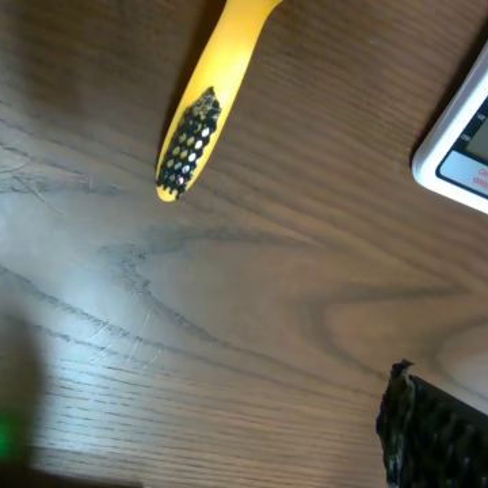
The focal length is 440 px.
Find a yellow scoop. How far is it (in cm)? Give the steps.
Location: (218, 73)
Edges: (189, 85), (232, 105)
Size in pixels = sqrt((232 - 189)^2 + (105 - 85)^2) = 47 px
Real size: about 1.9 cm
Distance = focal length * real size / size in pixels = 440 * 1.9 / 47 = 17.8 cm
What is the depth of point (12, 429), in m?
0.243
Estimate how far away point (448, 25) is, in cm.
19.7
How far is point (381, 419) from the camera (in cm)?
10.3
